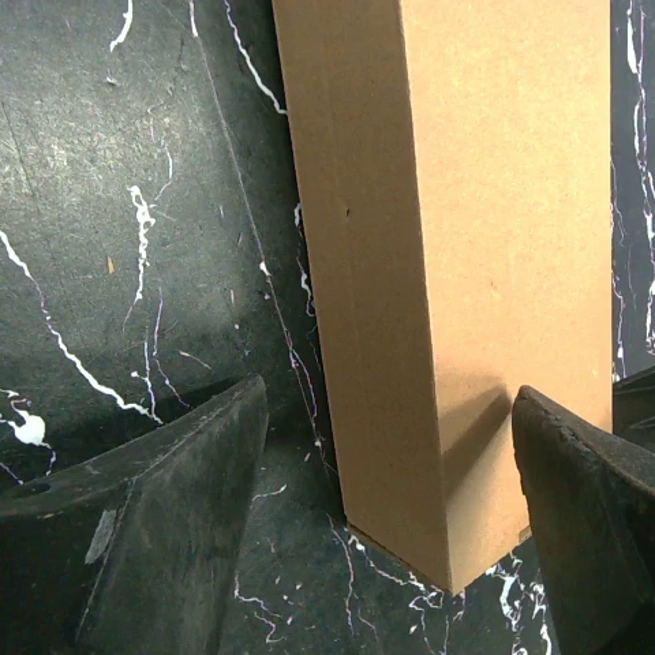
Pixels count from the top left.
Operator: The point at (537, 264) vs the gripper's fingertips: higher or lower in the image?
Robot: The point at (537, 264) is higher in the image.
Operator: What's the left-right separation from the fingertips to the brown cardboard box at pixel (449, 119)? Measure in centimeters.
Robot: For the brown cardboard box at pixel (449, 119): 1.5 cm right.
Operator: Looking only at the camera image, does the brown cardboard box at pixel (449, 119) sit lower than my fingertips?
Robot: No.
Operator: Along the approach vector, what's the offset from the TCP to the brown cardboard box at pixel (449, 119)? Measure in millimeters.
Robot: Approx. 34 mm.
